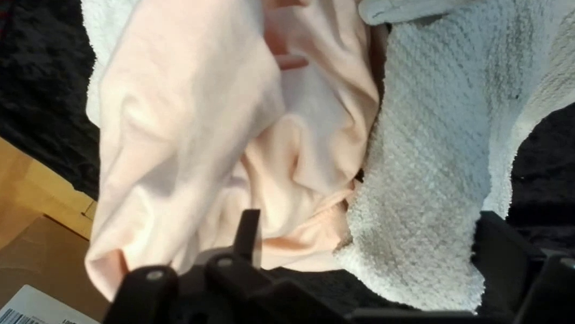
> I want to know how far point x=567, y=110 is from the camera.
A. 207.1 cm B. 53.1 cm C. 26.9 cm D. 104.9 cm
C
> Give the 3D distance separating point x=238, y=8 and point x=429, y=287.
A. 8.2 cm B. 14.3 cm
B
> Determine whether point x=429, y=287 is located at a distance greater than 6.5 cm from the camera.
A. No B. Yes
B
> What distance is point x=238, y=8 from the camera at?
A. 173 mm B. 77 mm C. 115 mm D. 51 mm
A
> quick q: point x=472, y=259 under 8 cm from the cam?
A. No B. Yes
A
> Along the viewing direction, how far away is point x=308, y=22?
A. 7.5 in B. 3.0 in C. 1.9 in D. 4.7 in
A
